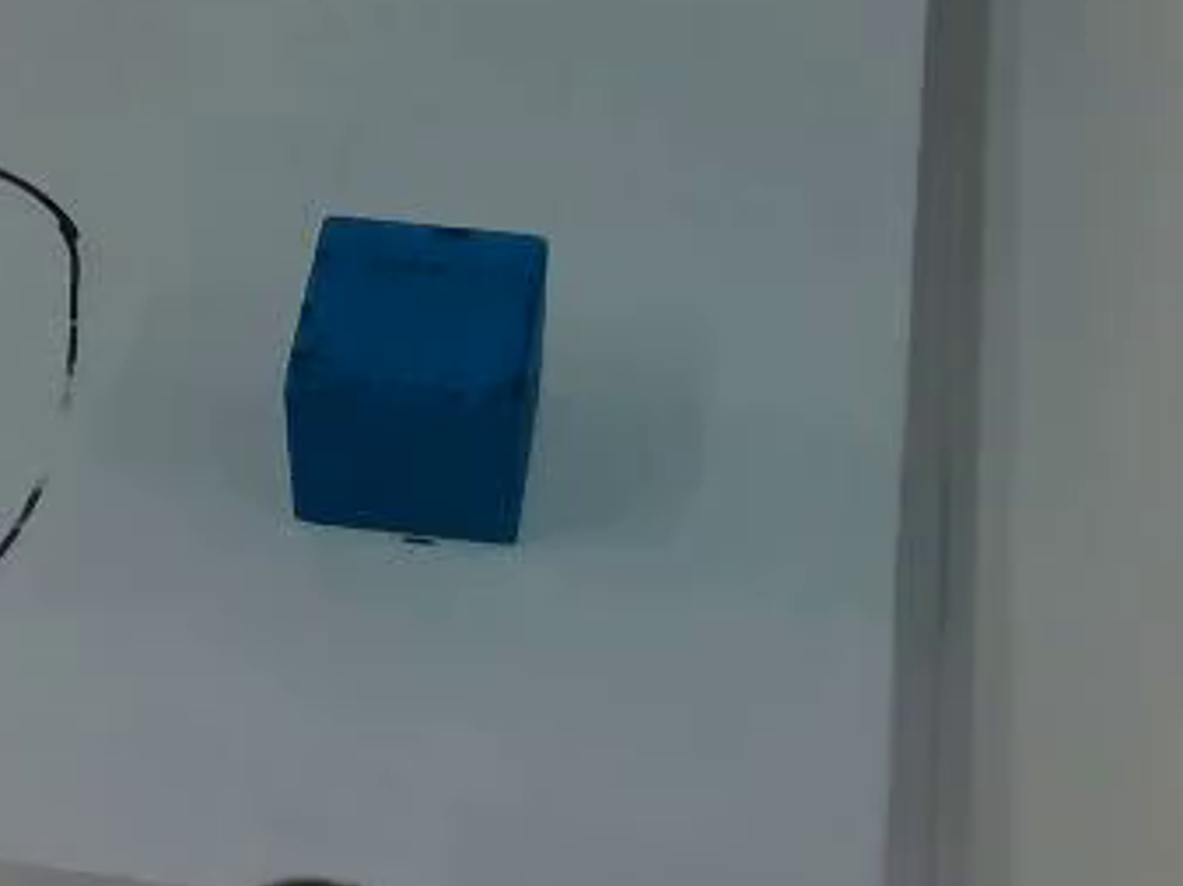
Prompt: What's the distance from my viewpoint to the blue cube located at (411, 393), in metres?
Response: The blue cube located at (411, 393) sits about 0.432m away.

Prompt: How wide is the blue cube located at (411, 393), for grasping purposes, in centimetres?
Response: I'd say 5.1cm.

